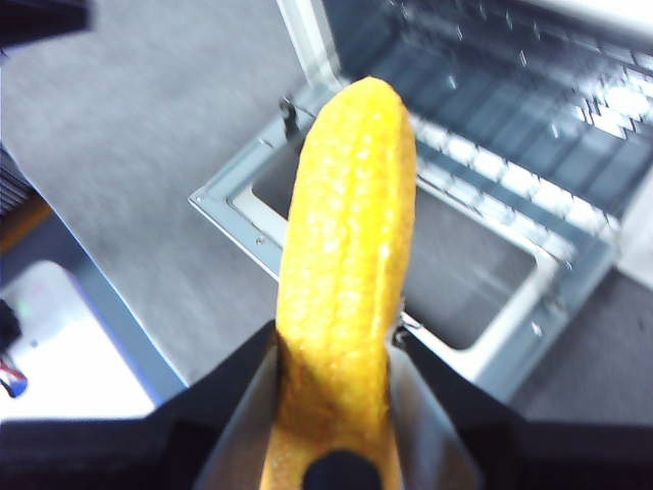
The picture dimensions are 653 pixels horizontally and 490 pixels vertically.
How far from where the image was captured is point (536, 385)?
31.4cm

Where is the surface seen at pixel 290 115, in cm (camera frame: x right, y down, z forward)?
(-3.8, -10.9, 39.3)

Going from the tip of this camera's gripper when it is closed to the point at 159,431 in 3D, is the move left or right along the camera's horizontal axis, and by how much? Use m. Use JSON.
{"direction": "left", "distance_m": 0.021}

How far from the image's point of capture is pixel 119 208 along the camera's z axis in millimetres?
465

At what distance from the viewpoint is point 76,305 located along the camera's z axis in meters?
0.42

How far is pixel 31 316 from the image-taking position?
0.43 meters

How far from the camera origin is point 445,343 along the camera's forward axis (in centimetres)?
33.9

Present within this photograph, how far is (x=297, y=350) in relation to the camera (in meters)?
0.11

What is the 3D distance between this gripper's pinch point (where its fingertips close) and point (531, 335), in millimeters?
209

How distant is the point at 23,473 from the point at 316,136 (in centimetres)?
9.3

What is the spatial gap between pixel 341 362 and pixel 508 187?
0.26 m

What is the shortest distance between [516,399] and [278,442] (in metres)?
0.25

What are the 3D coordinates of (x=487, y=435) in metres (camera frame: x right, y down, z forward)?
(0.022, 0.028, 0.068)

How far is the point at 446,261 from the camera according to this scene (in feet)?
1.20

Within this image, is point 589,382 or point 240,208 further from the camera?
point 240,208

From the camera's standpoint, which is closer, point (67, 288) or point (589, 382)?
point (589, 382)

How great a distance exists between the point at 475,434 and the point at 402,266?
0.05m

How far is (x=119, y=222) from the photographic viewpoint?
0.46 meters

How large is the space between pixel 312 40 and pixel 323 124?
11.68 inches

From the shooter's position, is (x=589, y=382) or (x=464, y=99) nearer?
(x=589, y=382)

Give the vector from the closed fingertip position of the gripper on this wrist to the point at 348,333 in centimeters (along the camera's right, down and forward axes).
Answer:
(0.3, -0.4, -2.3)

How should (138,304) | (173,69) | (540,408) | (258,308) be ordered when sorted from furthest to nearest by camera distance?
(173,69) → (138,304) → (258,308) → (540,408)

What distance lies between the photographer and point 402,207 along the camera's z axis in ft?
0.38

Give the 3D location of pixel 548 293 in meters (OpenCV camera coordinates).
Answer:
(0.143, 0.033, 0.309)

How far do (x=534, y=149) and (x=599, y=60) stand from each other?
7.8 centimetres

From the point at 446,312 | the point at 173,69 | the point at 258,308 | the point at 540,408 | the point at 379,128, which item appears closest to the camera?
the point at 379,128

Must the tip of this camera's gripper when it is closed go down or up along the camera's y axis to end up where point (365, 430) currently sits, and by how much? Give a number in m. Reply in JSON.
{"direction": "down", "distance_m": 0.019}
